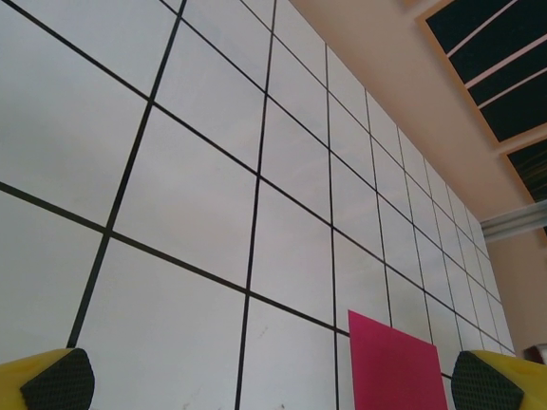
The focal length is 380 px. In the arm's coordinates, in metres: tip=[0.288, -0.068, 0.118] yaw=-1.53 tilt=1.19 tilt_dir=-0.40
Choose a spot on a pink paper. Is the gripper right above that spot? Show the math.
Pink paper: pixel (398, 388)
Where the gripper would land: (83, 399)
Offset right in the image ~ 0.290 m
Offset up in the image ~ 0.033 m
Image right, in the arm's axes = (cos(yaw), sin(yaw)) = (cos(-1.53), sin(-1.53)) = (0.041, -0.999)
Image up, in the arm's axes = (-sin(yaw), cos(yaw)) = (0.999, 0.041)
Move = offset right * image right + offset up * image up = 0.290 * (0.041, -0.999) + 0.033 * (0.999, 0.041) = (0.045, -0.288) m
Goal = tip + move = (0.288, -0.068) + (0.045, -0.288) = (0.333, -0.356) m
Length of the move = sqrt(0.045**2 + (-0.288)**2) = 0.291 m
Lined up (within 0.02 m)? 0.291 >= 0.02, so no
